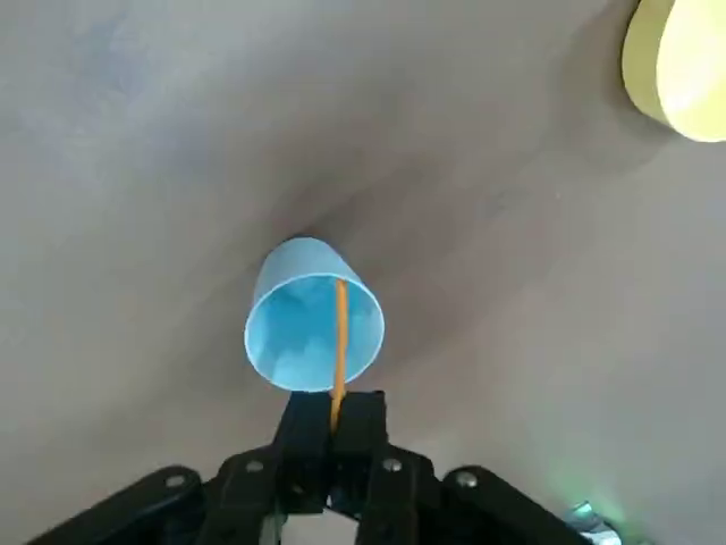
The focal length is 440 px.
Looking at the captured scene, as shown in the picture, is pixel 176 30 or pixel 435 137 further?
pixel 435 137

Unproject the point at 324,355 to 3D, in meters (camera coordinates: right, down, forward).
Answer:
(-0.026, 0.050, 0.279)

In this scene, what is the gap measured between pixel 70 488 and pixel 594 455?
509 mm

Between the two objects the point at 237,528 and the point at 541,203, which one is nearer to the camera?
the point at 237,528

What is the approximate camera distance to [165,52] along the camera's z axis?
0.774 ft

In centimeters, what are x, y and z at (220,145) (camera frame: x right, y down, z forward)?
(-8.8, -7.9, 26.2)

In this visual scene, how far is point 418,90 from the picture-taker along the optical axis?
0.273m

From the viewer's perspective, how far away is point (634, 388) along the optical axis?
1.464ft

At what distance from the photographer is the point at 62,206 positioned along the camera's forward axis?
258 mm

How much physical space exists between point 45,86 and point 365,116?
17.5cm

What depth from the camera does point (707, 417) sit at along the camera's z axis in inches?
19.54

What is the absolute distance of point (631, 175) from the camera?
0.333 m

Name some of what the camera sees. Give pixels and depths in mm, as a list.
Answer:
- blue cup (313,329): 300 mm
- yellow cup (676,63): 297 mm

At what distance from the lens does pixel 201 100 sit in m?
0.250

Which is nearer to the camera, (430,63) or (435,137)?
(430,63)

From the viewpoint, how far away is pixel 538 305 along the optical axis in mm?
370

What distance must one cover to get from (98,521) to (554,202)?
329 millimetres

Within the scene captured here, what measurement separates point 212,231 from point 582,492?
50.4 centimetres
